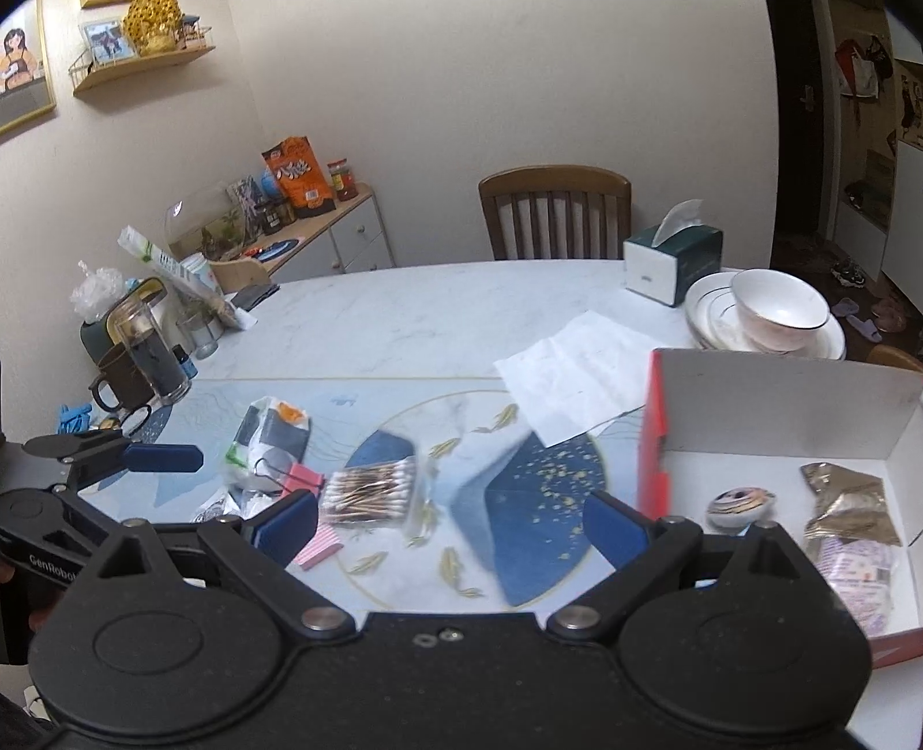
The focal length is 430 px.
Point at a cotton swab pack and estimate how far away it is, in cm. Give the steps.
Location: (370, 489)
Edge pixels: (368, 465), (370, 527)
Size in the image = sqrt((370 - 368)^2 + (527 - 465)^2) = 62 px
True size ≈ 5.5 cm
Depth = focal length * true size / size in the image = 430 * 5.5 / 62 = 38.1 cm
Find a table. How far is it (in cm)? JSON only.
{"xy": [370, 323], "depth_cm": 62.7}
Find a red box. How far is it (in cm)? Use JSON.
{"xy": [655, 439], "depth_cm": 24.4}
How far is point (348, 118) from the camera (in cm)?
113.7
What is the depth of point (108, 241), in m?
0.726
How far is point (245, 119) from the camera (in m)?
1.098
